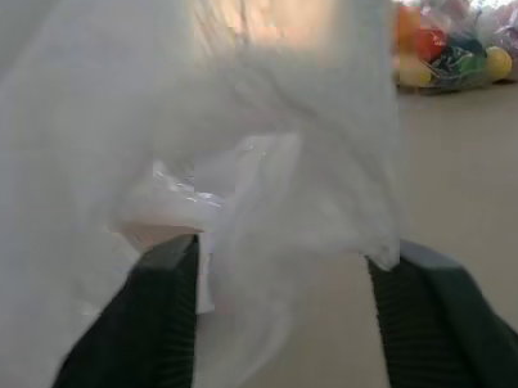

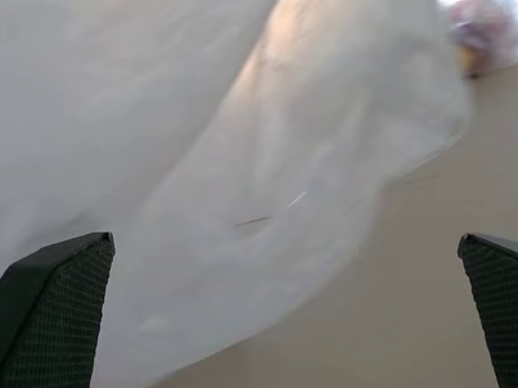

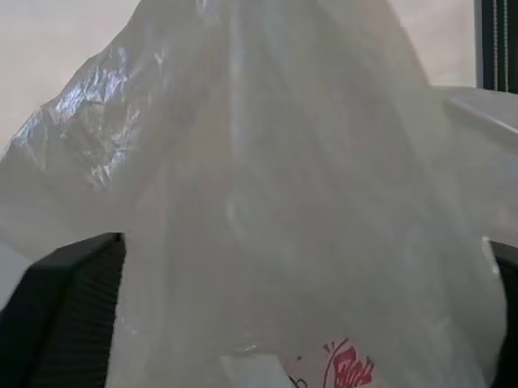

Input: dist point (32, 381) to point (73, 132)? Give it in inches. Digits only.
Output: 4.1
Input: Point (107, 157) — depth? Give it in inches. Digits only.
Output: 5.7
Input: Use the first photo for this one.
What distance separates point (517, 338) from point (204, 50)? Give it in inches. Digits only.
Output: 3.1
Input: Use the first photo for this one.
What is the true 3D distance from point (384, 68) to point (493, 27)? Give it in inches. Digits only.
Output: 21.3
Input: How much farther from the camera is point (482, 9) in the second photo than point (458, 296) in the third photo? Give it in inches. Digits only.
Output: 20.8
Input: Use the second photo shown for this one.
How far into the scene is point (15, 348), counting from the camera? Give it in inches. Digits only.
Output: 2.4
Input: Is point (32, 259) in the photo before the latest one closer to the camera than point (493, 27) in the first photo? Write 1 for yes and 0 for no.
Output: 1
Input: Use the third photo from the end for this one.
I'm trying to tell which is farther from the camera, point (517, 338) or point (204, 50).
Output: point (204, 50)
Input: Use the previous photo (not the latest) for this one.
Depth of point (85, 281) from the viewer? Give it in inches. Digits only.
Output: 3.4
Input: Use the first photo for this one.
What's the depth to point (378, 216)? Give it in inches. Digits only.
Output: 3.3
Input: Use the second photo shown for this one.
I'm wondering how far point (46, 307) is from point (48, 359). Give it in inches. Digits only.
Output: 0.3
